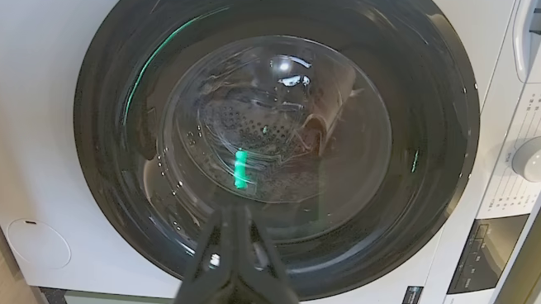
(1) Between the point at (521, 104) and the point at (353, 98), how far is it, in centimeters? No need to be exact.
Solution: 18 cm.
(2) Going by depth from the camera, is the point at (402, 268) the nearer one relative to the point at (521, 104)? True or false?
Solution: False.
(3) Can you estimate how far the point at (288, 134) is from the point at (401, 267), in centimeters? No need to be exact.
Solution: 27 cm.
(4) Is the point at (476, 149) less than 30 cm from the camera? True or false?
Solution: False.
